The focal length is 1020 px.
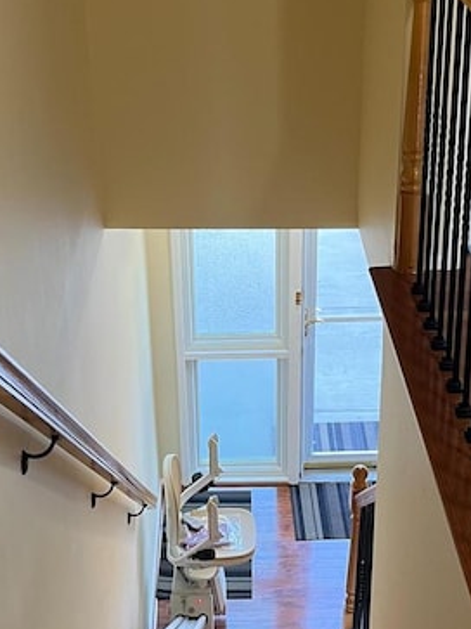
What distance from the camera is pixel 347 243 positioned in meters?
7.11

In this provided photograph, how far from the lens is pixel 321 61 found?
3.88 m

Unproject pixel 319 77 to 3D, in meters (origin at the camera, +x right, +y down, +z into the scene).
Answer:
(0.32, -0.91, 3.92)

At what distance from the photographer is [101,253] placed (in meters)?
4.30

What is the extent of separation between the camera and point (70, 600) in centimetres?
318

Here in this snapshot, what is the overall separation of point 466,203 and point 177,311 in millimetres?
4683

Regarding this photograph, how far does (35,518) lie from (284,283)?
14.9 feet

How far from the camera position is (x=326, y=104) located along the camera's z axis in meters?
3.97

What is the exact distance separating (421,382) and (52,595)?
47.1 inches

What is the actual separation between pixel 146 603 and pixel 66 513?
9.33 ft

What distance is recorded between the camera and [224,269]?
23.3ft

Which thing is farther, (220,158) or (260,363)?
(260,363)

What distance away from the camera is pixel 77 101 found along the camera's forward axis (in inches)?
141

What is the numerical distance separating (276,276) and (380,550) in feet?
10.9

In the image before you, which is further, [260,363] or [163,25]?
[260,363]

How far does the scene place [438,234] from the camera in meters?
2.87

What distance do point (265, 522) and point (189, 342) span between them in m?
1.40

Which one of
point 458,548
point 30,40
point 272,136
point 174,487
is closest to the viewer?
point 458,548

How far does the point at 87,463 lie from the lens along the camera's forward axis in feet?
9.73

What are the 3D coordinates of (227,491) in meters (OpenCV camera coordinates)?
(-0.06, 1.31, 7.56)

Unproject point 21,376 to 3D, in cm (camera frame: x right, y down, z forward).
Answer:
(-42, 12, 198)

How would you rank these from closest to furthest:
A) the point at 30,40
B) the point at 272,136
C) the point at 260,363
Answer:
the point at 30,40
the point at 272,136
the point at 260,363

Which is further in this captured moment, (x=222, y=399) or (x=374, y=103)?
(x=222, y=399)
